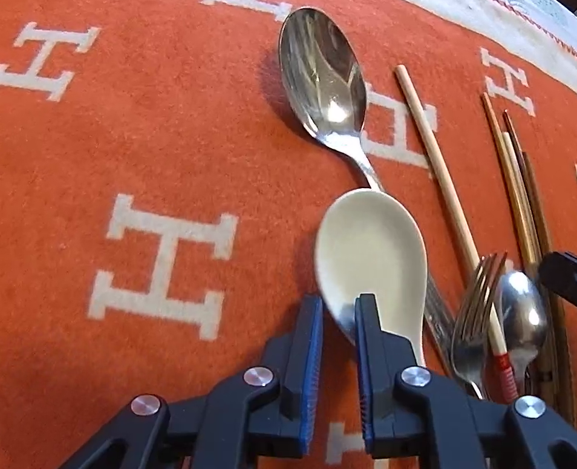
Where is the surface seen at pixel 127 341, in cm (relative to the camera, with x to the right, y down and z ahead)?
(-5.5, 3.6, 11.4)

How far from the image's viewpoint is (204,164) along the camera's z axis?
0.138m

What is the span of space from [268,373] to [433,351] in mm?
86

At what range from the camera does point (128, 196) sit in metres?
0.127

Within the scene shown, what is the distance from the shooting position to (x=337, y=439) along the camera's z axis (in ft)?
0.400

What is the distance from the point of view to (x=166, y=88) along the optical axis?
14.1cm

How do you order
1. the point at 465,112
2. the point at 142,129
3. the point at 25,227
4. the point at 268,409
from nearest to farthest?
the point at 268,409, the point at 25,227, the point at 142,129, the point at 465,112

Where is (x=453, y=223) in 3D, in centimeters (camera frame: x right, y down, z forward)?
(7.4, -0.4, 15.7)

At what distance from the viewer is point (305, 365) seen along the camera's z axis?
89 millimetres

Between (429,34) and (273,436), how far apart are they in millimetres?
225

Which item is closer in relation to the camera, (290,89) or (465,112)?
(290,89)

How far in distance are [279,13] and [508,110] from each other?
15.2cm

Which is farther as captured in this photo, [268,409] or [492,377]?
[492,377]

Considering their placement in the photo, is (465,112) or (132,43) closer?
(132,43)

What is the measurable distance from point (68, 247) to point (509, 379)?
18.5 cm

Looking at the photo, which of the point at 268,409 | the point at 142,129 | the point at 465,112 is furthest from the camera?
the point at 465,112

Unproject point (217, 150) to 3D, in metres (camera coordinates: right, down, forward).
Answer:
(-0.028, -0.032, 0.140)

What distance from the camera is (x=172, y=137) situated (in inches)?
5.39

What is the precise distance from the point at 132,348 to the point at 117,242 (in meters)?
0.037

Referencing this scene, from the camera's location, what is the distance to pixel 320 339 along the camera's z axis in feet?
0.349

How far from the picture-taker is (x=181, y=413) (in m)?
0.075

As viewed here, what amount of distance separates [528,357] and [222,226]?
0.484 feet

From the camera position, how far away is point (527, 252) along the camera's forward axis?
162 millimetres
